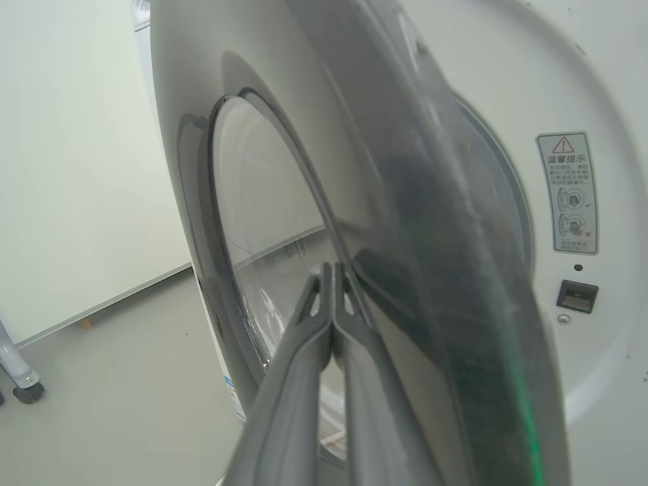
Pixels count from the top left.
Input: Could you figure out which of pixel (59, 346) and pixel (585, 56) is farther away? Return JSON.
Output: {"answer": "pixel (59, 346)"}
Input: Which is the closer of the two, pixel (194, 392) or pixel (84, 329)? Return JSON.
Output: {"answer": "pixel (194, 392)"}
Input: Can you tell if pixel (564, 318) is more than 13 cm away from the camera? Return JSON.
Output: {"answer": true}
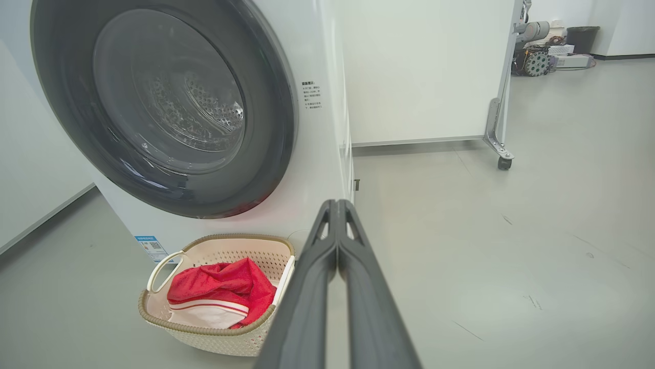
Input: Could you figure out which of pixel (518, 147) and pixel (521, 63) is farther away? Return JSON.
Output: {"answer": "pixel (521, 63)"}
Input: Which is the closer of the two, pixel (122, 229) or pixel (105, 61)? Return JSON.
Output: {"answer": "pixel (105, 61)"}
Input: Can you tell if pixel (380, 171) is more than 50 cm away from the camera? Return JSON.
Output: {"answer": true}
